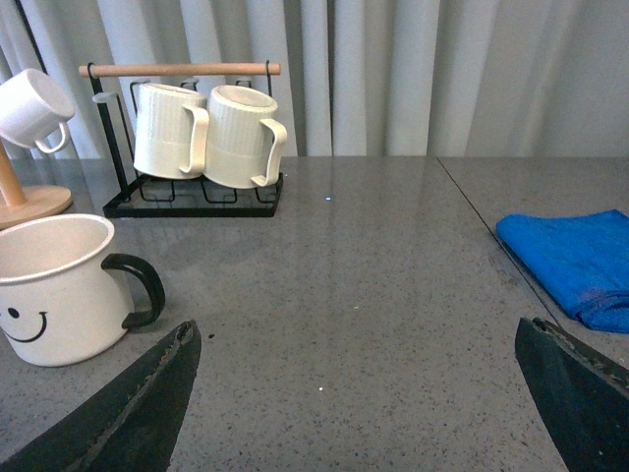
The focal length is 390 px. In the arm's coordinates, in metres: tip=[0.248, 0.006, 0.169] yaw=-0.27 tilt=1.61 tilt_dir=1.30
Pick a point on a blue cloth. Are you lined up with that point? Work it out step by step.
Blue cloth: pixel (574, 260)
Where the gripper would land, going straight down: below the picture
Gap right in the picture: about 0.235 m
Gap up in the picture: about 0.245 m
Picture right, in the arm's axes = (cos(yaw), sin(yaw)) = (cos(-0.27), sin(-0.27)) = (0.964, -0.267)
Picture up, in the arm's axes = (-sin(yaw), cos(yaw)) = (0.267, 0.964)
Move = gap right * picture right + gap up * picture up = 0.235 * (0.964, -0.267) + 0.245 * (0.267, 0.964) = (0.292, 0.173) m
New position = tip + move = (0.248, 0.006) + (0.292, 0.173) = (0.540, 0.179) m
Distance to move = sqrt(0.292^2 + 0.173^2) = 0.339 m
Lined up (within 0.02 m)? 0.339 >= 0.02, so no
